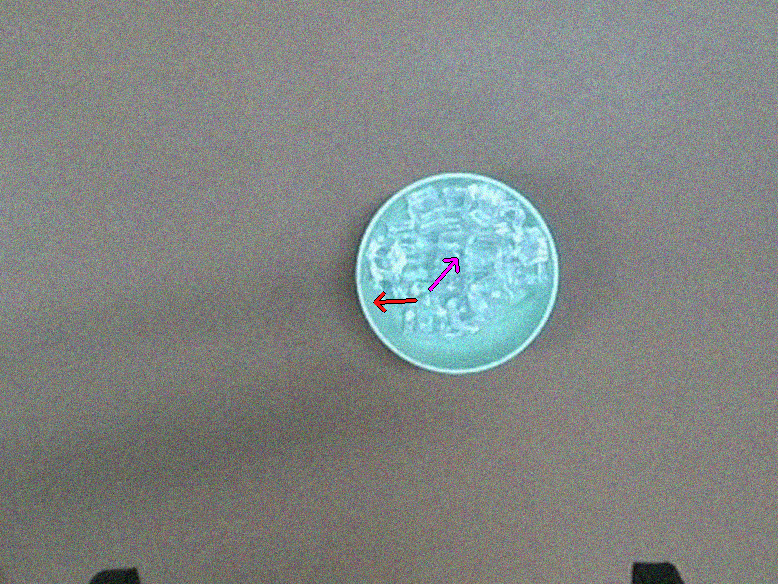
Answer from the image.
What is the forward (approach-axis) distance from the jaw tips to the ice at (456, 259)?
16.0 inches

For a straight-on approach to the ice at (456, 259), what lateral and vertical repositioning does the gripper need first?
Right by 0.9 inches / up by 1.0 inches

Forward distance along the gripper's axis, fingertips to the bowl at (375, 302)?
15.5 inches

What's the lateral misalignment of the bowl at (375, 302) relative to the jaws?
Left by 1.2 inches

